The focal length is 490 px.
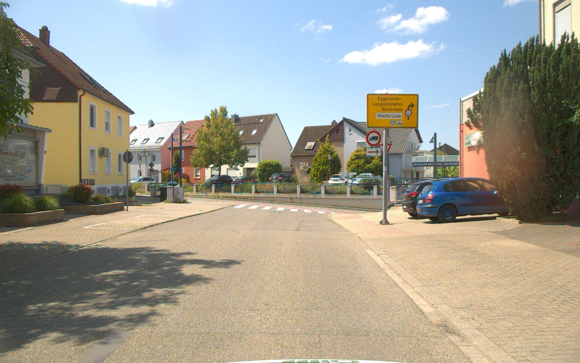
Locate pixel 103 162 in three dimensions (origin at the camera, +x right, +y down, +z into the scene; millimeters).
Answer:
(-14421, -1159, 36715)

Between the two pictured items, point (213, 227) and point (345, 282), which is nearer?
point (345, 282)

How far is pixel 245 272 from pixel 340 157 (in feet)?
199

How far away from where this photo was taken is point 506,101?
45.6 ft

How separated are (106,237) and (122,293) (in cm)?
822

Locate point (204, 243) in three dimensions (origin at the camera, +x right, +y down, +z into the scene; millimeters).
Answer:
(-2230, 1523, 12017)

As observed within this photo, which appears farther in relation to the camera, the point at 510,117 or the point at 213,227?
the point at 213,227

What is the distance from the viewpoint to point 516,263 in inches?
331

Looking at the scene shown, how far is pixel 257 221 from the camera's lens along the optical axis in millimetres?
21511

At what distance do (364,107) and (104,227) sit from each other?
10.2 metres

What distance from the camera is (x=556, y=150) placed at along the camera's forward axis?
1397 centimetres

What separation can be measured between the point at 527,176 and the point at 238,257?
936 cm

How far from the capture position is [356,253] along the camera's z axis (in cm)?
1031

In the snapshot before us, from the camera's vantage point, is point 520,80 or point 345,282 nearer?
point 345,282

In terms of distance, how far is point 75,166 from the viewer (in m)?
32.1

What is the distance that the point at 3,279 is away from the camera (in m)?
8.20

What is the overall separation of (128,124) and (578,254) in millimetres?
40084

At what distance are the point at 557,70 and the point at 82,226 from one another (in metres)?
15.7

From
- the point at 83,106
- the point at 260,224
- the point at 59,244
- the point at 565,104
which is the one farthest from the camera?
the point at 83,106

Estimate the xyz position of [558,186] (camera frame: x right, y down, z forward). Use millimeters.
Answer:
(7783, 214, 14377)

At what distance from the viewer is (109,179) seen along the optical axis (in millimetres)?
38247

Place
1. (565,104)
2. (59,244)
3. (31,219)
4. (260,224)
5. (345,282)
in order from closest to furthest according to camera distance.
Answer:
1. (345,282)
2. (59,244)
3. (565,104)
4. (31,219)
5. (260,224)

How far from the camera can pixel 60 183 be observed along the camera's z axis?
32.0 m
